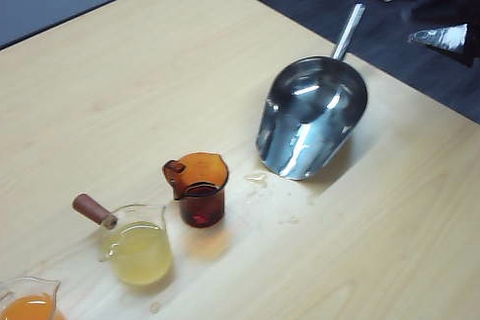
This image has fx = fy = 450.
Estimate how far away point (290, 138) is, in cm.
53.6
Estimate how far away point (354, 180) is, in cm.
53.4
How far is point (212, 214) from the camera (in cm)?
47.0
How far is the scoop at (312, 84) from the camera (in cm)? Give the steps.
Actual size ≈ 11.4 cm
Edges: (286, 67), (360, 116)
Apparent size = √((360 − 286)² + (116 − 67)²) = 89 px
Distance from the camera = focal length × actual size / apparent size = 450 × 11.4 / 89 = 57.6 cm
